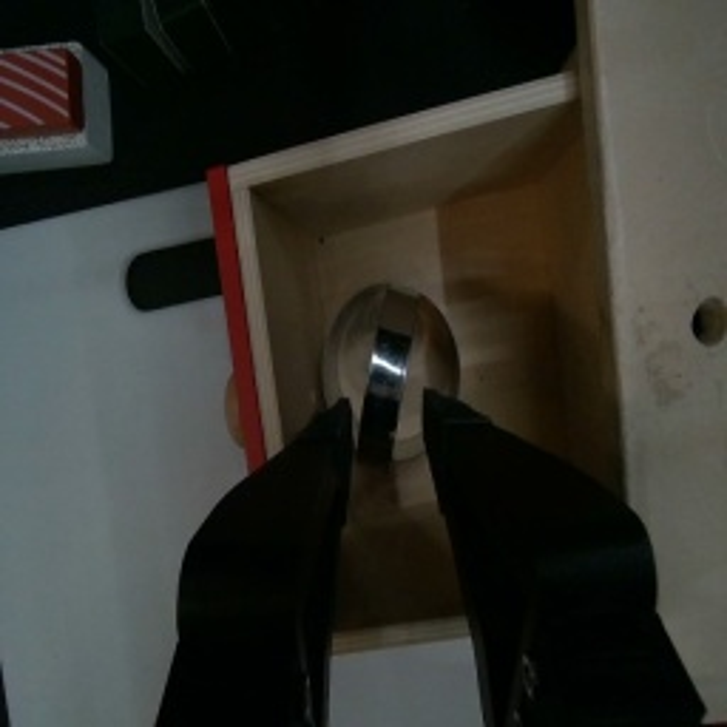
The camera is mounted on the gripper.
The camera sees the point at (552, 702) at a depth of 6.7 centimetres.
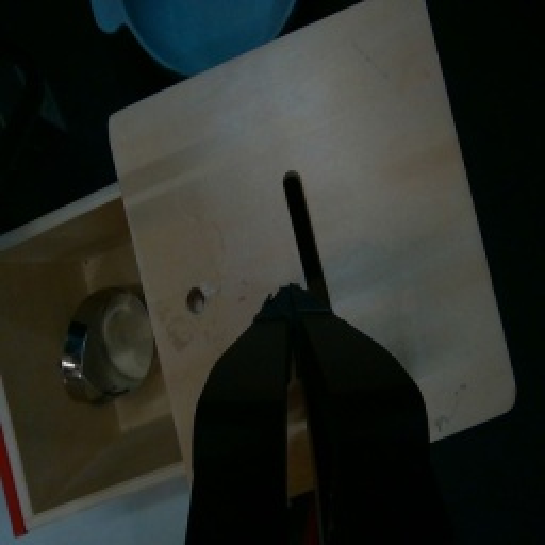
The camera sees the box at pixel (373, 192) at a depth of 14.0 centimetres.
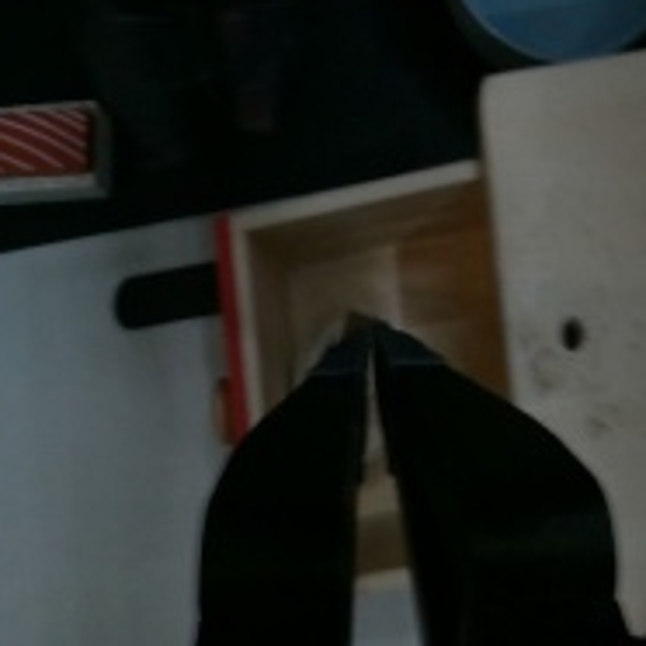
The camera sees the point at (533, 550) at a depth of 7.1 centimetres.
